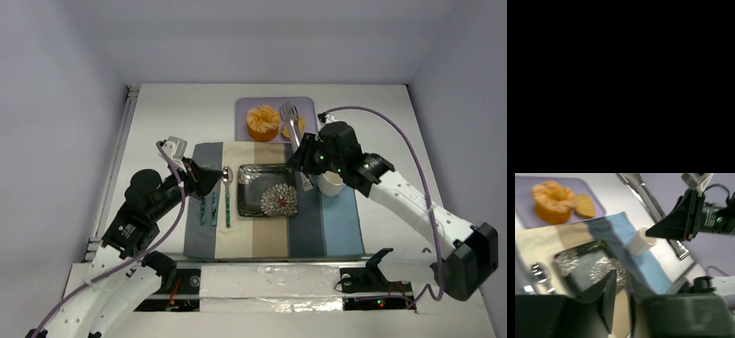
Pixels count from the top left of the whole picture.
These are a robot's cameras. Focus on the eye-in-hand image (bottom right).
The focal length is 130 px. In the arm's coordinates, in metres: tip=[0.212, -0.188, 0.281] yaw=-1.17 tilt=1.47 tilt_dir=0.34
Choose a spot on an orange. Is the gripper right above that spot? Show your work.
Orange: pixel (552, 202)
Where the gripper would land: (573, 312)
Offset right in the image ≈ -0.130 m
Offset up in the image ≈ 0.279 m
Image right, in the arm's axes = (cos(yaw), sin(yaw)) = (cos(-1.17), sin(-1.17)) = (0.390, -0.921)
Image up, in the arm's axes = (-sin(yaw), cos(yaw)) = (0.921, 0.390)
Move = offset right * image right + offset up * image up = -0.130 * (0.390, -0.921) + 0.279 * (0.921, 0.390) = (0.206, 0.229) m
New position = tip + move = (0.212, -0.188) + (0.206, 0.229) = (0.418, 0.041) m
Length of the move = sqrt(0.206^2 + 0.229^2) = 0.308 m
Lined up (within 0.02 m)? 0.308 >= 0.02, so no
